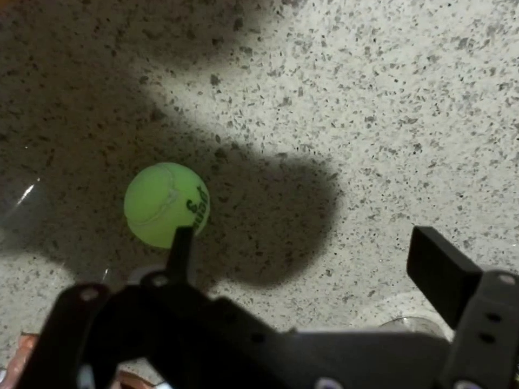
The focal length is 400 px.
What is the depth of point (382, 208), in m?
0.358
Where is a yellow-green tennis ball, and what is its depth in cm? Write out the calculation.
Pixel: (166, 195)
Endpoints: (127, 222), (204, 184)
Size in pixels = sqrt((204 - 127)^2 + (222 - 184)^2) = 86 px
True size: about 6.5 cm
Distance from the camera = focal length * true size / size in pixels = 400 * 6.5 / 86 = 30.2 cm
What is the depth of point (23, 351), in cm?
42.0
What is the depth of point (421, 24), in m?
0.275
